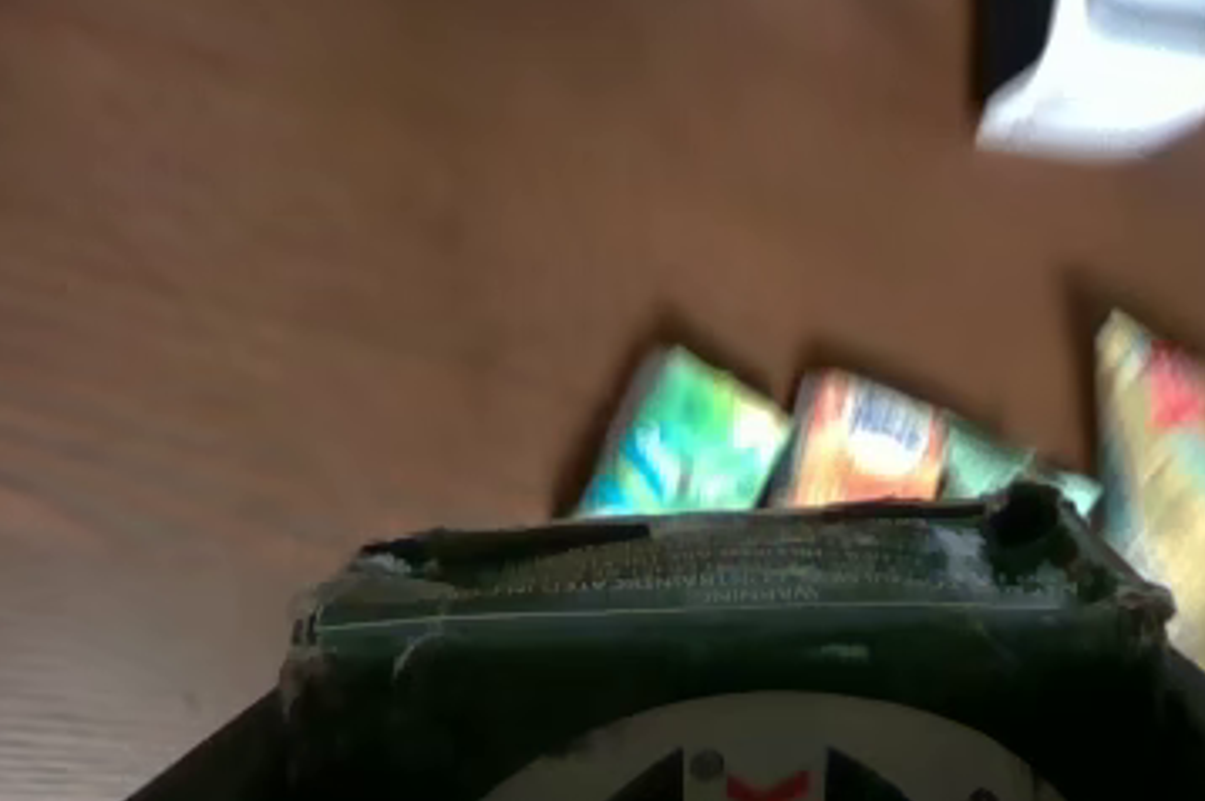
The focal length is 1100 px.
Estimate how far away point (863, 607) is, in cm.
7.5
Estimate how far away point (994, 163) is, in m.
0.434
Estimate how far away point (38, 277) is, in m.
0.305
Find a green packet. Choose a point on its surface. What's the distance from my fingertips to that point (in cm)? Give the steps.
Where the fingertips would meet: at (709, 715), depth: about 9.5 cm
Green packet: at (695, 445), depth: about 34.4 cm
Forward = object depth - fingertip depth = 34.4 - 9.5 = 24.9 cm
Right of the fingertips: about -0.7 cm
Down from the fingertips: about 0.3 cm
Straight-line distance = sqrt(forward^2 + right^2 + down^2) = sqrt(24.9^2 + (-0.7)^2 + 0.3^2) = 24.9 cm
